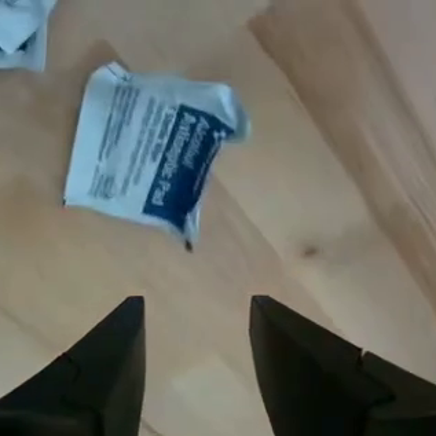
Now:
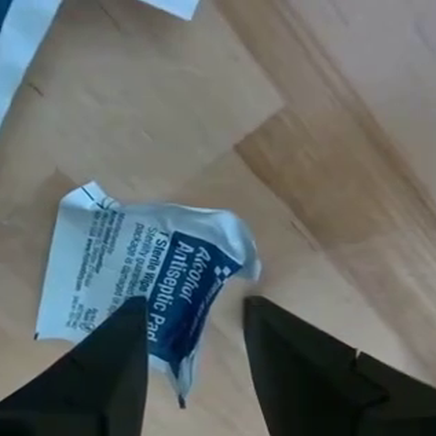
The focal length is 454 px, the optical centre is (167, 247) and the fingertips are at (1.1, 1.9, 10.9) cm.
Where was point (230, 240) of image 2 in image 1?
[225, 108]
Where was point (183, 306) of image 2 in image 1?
[186, 172]
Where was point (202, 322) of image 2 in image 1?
[203, 181]
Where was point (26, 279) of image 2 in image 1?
[63, 142]
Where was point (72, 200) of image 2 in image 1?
[98, 76]
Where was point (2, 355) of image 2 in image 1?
[35, 219]
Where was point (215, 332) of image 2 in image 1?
[215, 185]
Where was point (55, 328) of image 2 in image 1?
[79, 196]
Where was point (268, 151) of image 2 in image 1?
[273, 27]
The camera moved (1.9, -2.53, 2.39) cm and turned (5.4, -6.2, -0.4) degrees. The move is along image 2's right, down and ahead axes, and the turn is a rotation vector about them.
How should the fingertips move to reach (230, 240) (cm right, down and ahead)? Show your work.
In image 1: (225, 108)
Lens distortion: small
Corrected for the turn = (225, 108) rotated by (-5.4, 6.2, 0.4) degrees = (275, 152)
Shift in y = 152 - 240 = -88 px
Pixels from centre = 152 - 247 = -95 px
Depth = (focal length · move down - pixels from centre · move ahead) / shift = (454 · (-2.53) - (-95) · 2.39) / (-88) = (-1148.62 - (-227.05)) / (-88) = -921.57 / (-88) = 10.5 cm
Right of the camera = (x - centre x) · depth / focal length = (230 - 167) · 10.5 / 454 = 1.5 cm
Down from the camera = (y - centre y) · depth / focal length = (240 - 247) · 10.5 / 454 = -0.2 cm
Offset = (right, down, depth) - fingertips = (1.5, -0.2, 10.5) - (1.1, 1.9, 10.9) = (0.4, -2.1, -0.4) cm
Is that point where the fingertips would close? no
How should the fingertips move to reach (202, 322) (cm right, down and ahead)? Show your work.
In image 1: (203, 181)
Lens distortion: small
Corrected for the turn = (203, 181) rotated by (-5.4, 6.2, 0.4) degrees = (253, 224)
Shift in y = 224 - 322 = -98 px
Pixels from centre = 224 - 247 = -23 px
Depth = (focal length · move down - pixels from centre · move ahead) / shift = (454 · (-2.53) - (-23) · 2.39) / (-98) = (-1148.62 - (-54.97)) / (-98) = -1093.65 / (-98) = 11.2 cm
Right of the camera = (x - centre x) · depth / focal length = (202 - 167) · 11.2 / 454 = 0.9 cm
Down from the camera = (y - centre y) · depth / focal length = (322 - 247) · 11.2 / 454 = 1.9 cm
Offset = (right, down, depth) - fingertips = (0.9, 1.9, 11.2) - (1.1, 1.9, 10.9) = (-0.2, 0.0, 0.3) cm
Is that point where the fingertips would close? yes
